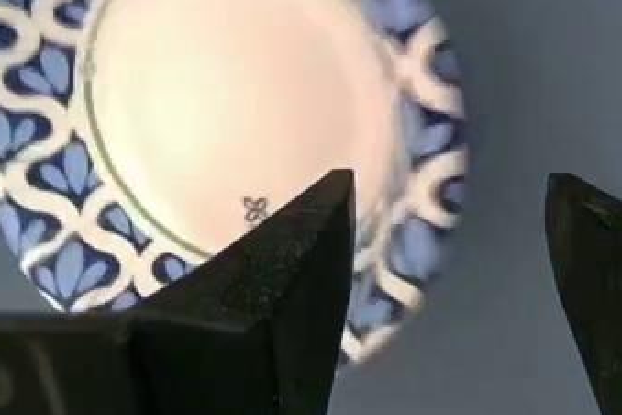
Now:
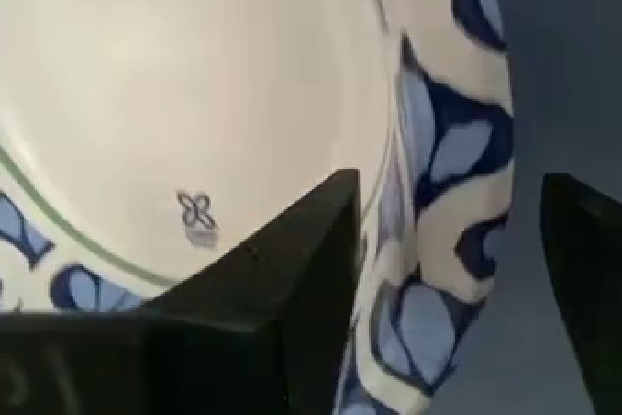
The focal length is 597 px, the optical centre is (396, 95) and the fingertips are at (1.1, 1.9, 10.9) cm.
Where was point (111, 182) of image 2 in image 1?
[196, 195]
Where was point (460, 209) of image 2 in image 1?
[436, 172]
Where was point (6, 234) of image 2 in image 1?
[120, 231]
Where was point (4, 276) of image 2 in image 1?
[121, 260]
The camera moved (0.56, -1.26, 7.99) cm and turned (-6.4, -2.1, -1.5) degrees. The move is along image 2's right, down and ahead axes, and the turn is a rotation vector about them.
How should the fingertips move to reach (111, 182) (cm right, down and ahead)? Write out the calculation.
In image 1: (196, 195)
Lens distortion: small
With the camera's turn undone = (196, 195) rotated by (6.4, 2.1, 1.5) degrees = (221, 122)
Parallax in x = 221 - 111 = 110 px
Pixels from centre = 221 - 396 = -175 px
Depth = (focal length * move right - pixels from centre * move ahead) / parallax = (597 * 0.56 - (-175) * 7.99) / 110 = (334.32 - (-1398.25)) / 110 = 1732.57 / 110 = 15.8 cm
Right of the camera = (x - centre x) * depth / focal length = (111 - 396) * 15.8 / 597 = -7.5 cm
Down from the camera = (y - centre y) * depth / focal length = (182 - 95) * 15.8 / 597 = 2.3 cm
From the fingertips = (right, down, depth) - fingertips = (-7.5, 2.3, 15.8) - (1.1, 1.9, 10.9) = (-8.6, 0.4, 4.9) cm
Would closing now pinch that exact spot? no
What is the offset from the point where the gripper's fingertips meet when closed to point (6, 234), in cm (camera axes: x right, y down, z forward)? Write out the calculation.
In image 1: (120, 231)
Lens distortion: small
With the camera's turn undone = (120, 231) rotated by (6.4, 2.1, 1.5) degrees = (148, 154)
Parallax in x = 148 - 6 = 142 px
Pixels from centre = 148 - 396 = -248 px
Depth = (focal length * move right - pixels from centre * move ahead) / parallax = (597 * 0.56 - (-248) * 7.99) / 142 = (334.32 - (-1981.52)) / 142 = 2315.84 / 142 = 16.3 cm
Right of the camera: about -10.8 cm
Down from the camera: about 3.8 cm
From the fingertips = (right, down, depth) - fingertips = (-10.8, 3.8, 16.3) - (1.1, 1.9, 10.9) = (-11.9, 1.9, 5.4) cm
Would closing now pinch that exact spot? no
